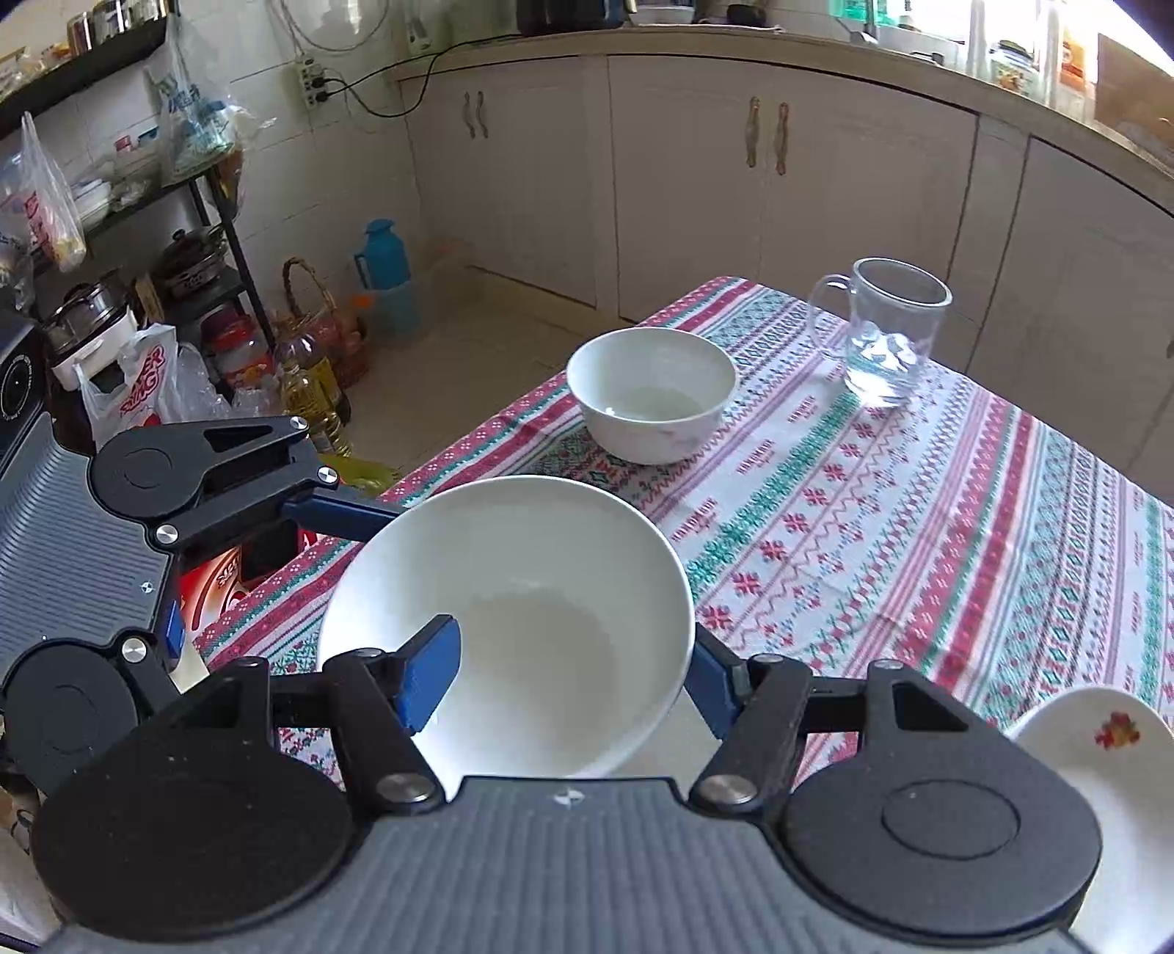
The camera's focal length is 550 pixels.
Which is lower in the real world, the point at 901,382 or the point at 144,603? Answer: the point at 901,382
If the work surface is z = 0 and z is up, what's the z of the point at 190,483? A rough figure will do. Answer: approx. 16 centimetres
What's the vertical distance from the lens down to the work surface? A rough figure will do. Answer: approx. 24 centimetres
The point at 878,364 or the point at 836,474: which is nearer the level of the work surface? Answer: the point at 836,474
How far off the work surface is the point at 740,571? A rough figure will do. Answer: approx. 0 centimetres
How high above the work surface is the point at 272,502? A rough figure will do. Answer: approx. 14 centimetres
